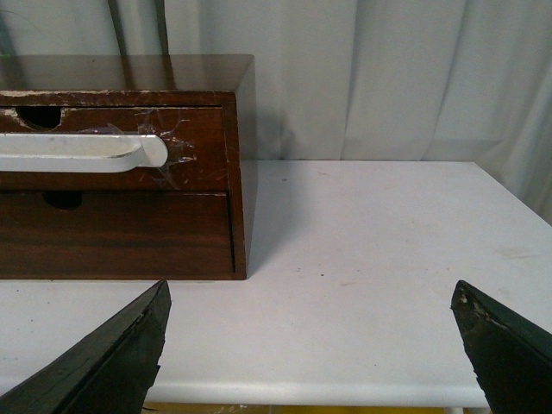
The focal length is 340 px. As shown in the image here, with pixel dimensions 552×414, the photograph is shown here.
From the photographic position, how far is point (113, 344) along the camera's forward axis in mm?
72

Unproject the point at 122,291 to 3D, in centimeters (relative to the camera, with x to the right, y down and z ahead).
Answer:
(-16.8, 8.8, 37.5)

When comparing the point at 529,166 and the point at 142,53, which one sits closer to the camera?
the point at 142,53

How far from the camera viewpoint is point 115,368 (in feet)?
0.24

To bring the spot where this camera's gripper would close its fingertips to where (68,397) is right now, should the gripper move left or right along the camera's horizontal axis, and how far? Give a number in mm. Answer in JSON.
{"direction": "left", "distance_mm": 44}

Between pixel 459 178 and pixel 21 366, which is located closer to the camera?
pixel 21 366

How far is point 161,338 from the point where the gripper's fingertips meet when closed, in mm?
42

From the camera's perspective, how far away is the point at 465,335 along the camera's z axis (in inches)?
3.69

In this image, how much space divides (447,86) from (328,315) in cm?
46.0

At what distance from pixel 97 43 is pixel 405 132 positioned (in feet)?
1.80

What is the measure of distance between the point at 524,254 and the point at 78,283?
0.54 meters

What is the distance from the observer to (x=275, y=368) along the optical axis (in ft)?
0.98

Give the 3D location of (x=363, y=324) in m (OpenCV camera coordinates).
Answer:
(0.087, 0.113, 0.340)

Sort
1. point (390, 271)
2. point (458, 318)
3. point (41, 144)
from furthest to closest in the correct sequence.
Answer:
point (390, 271) → point (41, 144) → point (458, 318)

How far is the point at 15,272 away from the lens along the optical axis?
384 millimetres

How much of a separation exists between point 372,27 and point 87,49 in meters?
0.46

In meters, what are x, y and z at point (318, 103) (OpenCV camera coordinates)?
(0.075, -0.190, 0.602)

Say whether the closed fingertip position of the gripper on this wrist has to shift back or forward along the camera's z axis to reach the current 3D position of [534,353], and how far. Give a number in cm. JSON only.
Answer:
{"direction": "back", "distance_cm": 2.8}

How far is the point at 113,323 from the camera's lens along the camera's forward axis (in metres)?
0.08

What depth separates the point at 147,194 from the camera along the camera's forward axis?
12.84 inches

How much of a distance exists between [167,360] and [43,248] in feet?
0.62

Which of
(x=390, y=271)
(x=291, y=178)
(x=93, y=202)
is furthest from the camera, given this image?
(x=291, y=178)

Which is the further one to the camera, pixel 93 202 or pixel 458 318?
pixel 93 202

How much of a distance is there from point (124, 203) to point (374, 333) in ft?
0.90

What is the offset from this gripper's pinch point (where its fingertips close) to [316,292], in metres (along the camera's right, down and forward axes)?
(0.037, 0.067, 0.276)

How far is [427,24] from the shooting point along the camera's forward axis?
0.53m

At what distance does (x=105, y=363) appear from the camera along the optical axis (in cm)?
6.9
